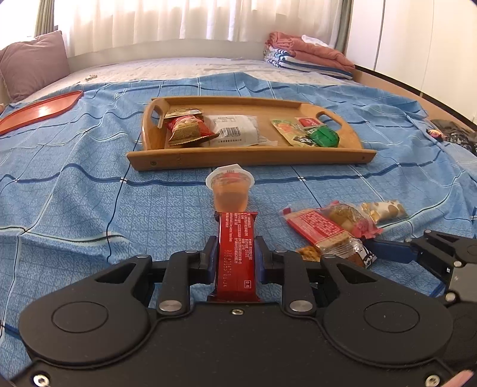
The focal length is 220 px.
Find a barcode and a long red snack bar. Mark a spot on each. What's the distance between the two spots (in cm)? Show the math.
Barcode: pixel (227, 132), depth ≈ 29.0 cm
Long red snack bar: pixel (235, 266), depth ≈ 12.7 cm
Gap in the image plane ≈ 12.1 cm
Depth gap = 29.0 - 12.7 = 16.3 cm
Distance = sqrt(gap in the image plane^2 + depth gap^2) = sqrt(12.1^2 + 16.3^2) = 20.3 cm
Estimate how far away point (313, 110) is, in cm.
46.5
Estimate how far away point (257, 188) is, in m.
0.25
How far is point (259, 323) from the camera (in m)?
0.05
